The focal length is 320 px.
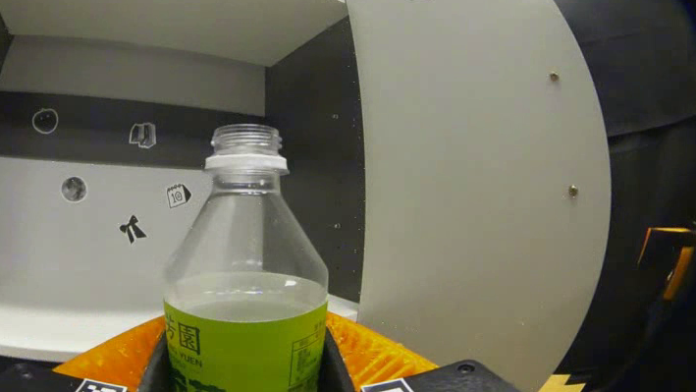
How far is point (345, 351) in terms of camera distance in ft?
0.378

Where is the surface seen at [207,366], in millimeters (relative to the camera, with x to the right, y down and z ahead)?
(-41, 67, 83)

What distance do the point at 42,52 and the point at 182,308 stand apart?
0.494 metres

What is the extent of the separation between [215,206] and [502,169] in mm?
222

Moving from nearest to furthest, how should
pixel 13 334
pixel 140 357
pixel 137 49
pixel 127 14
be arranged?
1. pixel 140 357
2. pixel 13 334
3. pixel 127 14
4. pixel 137 49

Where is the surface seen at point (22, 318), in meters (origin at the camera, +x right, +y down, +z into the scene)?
(-0.285, 0.151, 0.152)

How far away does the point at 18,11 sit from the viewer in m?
0.159

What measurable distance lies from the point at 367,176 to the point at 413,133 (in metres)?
0.077

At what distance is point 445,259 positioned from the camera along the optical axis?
0.896ft

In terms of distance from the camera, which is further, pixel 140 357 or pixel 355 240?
pixel 355 240

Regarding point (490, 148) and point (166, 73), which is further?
point (166, 73)

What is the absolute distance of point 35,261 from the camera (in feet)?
0.874

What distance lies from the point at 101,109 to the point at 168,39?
163 mm

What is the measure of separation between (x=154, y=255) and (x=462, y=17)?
1.722 ft

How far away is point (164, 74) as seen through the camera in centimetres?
39.0

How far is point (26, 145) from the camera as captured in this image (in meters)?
0.250

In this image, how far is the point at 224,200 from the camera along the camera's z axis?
0.102 metres

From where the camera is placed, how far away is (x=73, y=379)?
5.2cm

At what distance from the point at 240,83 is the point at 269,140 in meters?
0.451

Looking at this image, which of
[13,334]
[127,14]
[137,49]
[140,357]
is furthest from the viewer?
[137,49]

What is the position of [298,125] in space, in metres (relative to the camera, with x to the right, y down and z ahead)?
(-0.069, -0.118, 0.446)

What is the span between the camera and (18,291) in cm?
24.0
